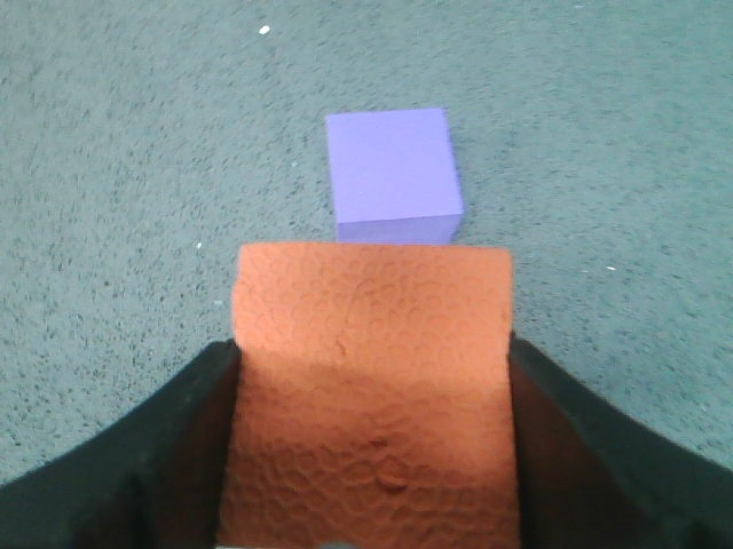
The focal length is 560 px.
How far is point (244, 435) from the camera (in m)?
0.104
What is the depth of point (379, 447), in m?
0.102
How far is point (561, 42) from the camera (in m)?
0.385
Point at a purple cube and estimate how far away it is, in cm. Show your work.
Location: (395, 188)
Endpoints: (332, 182), (455, 175)
Apparent size = √((455 - 332)² + (182 - 175)²) = 123 px
True size ≈ 6.0 cm
Distance from the camera = focal length × true size / apparent size = 560 × 6.0 / 123 = 27.3 cm
